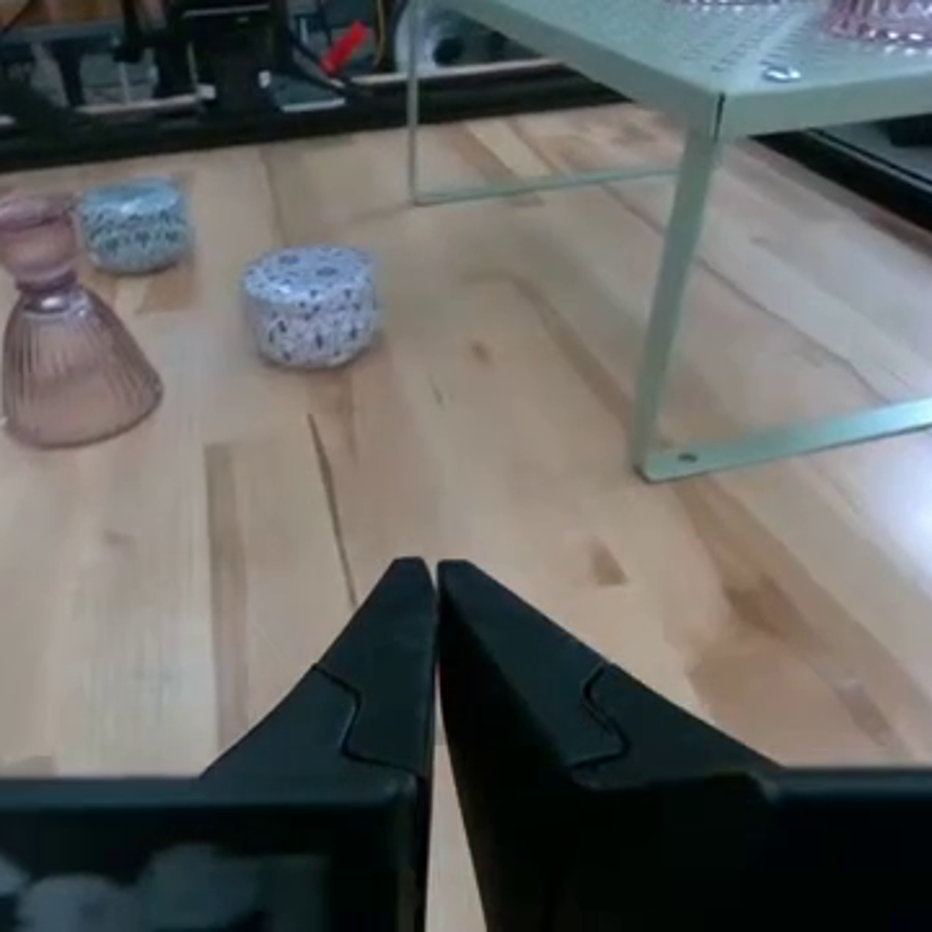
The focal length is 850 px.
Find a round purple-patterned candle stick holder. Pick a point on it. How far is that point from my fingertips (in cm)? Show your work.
Where the fingertips would meet: pixel (452, 606), depth ~ 10.9 cm
Round purple-patterned candle stick holder: pixel (311, 296), depth ~ 35.9 cm
Forward = object depth - fingertip depth = 35.9 - 10.9 = 25.0 cm
Right of the fingertips ~ -3.5 cm
Down from the fingertips ~ -8.9 cm
Distance = sqrt(forward**2 + right**2 + down**2) = sqrt(25.0**2 + (-3.5)**2 + (-8.9)**2) = 26.8 cm
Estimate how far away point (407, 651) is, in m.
0.079
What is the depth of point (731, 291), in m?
0.427
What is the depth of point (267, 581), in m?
0.279
